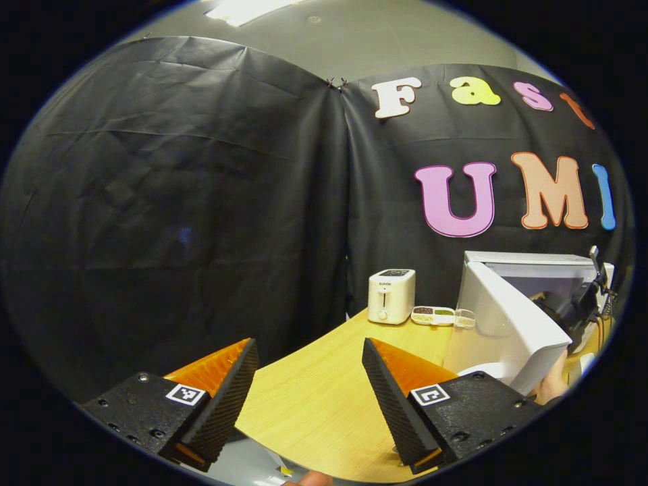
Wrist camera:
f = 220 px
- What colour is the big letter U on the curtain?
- Pinkish purple
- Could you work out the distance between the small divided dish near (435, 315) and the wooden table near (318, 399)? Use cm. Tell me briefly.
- 51.3cm or so.
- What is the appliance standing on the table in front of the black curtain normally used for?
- Toasting bread
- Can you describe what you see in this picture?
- Between two black and orange gripper jaws, there is a wooden table with a white toaster, a small divided dish and an open white box-like object, in front of a black curtain with colourful letters on it.
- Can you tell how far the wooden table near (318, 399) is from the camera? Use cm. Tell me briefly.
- 26.3cm, roughly.
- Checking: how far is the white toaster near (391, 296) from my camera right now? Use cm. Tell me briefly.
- 59.9cm from the camera.
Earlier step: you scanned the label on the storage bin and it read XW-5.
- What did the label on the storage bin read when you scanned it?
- XW-5
